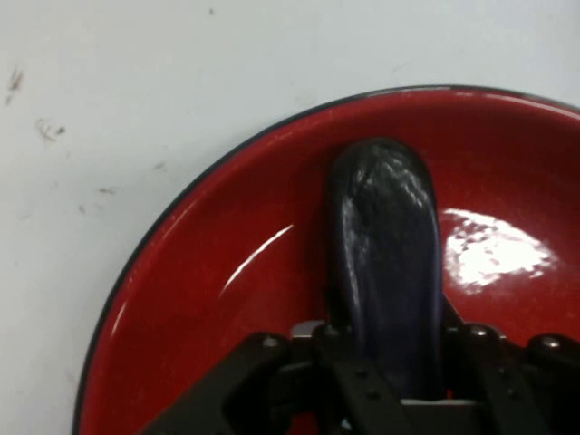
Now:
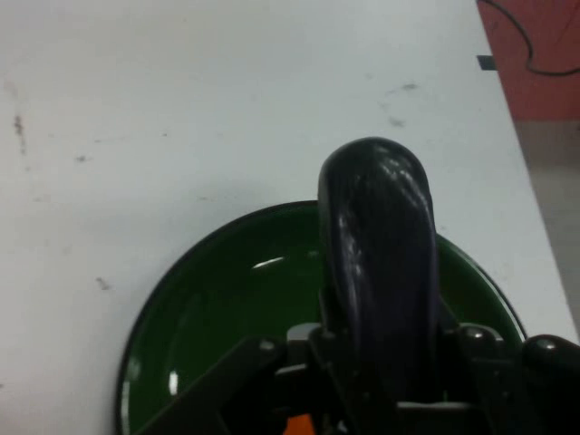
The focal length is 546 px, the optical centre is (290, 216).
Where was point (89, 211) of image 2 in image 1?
out of view
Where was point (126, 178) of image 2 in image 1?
out of view
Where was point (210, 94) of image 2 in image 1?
out of view
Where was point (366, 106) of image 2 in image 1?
out of view
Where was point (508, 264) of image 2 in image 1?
out of view
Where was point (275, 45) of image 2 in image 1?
out of view
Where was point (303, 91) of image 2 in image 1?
out of view
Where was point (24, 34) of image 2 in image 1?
out of view
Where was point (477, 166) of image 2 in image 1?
out of view
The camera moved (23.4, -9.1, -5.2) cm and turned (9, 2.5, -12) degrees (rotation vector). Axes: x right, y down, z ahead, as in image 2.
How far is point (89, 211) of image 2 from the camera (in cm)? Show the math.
In image 1: out of view, so can't triangulate
Depth by eye ≈ 35.2 cm
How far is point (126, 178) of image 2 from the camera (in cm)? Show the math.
In image 1: out of view, so can't triangulate
Depth by eye ≈ 36.7 cm
